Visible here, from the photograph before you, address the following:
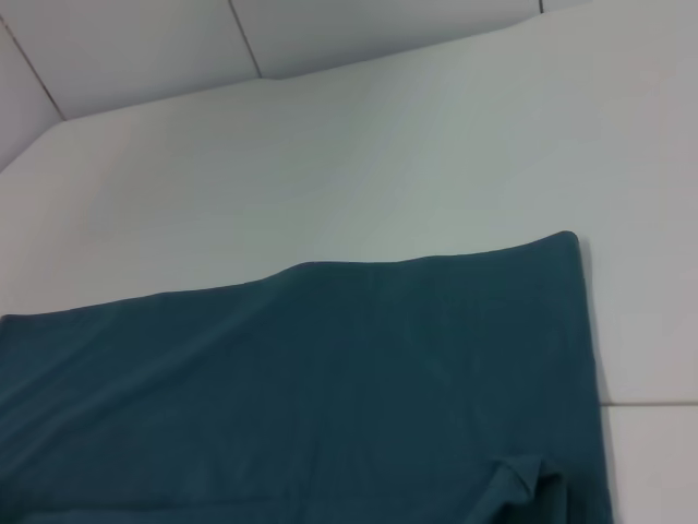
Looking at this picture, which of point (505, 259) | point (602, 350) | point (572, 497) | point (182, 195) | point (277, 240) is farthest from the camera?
point (182, 195)

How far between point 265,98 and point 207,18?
131 millimetres

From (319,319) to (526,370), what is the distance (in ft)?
0.531

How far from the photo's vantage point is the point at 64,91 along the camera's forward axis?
101.1cm

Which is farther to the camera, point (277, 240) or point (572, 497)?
point (277, 240)

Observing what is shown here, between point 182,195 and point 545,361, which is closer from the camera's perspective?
point 545,361

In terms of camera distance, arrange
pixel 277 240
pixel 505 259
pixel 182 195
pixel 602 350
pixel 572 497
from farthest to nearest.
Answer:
pixel 182 195 > pixel 277 240 > pixel 505 259 > pixel 602 350 > pixel 572 497

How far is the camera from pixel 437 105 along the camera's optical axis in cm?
69.7

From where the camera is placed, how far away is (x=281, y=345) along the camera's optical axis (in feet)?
1.569

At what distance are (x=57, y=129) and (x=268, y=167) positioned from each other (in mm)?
498

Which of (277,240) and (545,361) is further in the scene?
(277,240)

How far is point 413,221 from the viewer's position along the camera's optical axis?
549 millimetres

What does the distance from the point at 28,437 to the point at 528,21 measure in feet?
2.195

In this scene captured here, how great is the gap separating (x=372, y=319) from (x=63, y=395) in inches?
9.88

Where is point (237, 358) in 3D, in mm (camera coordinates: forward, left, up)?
(483, 86, -69)

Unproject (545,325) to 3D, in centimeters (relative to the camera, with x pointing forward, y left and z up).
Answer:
(41.2, -11.9, -3.9)

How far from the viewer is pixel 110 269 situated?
0.651 metres

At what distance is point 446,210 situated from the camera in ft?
1.789

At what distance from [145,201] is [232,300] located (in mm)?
264

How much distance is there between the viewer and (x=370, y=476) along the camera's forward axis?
1.207ft

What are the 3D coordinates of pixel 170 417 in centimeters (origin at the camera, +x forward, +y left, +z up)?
(45.8, 12.7, -10.6)

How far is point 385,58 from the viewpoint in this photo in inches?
33.05

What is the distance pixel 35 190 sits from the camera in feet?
2.888
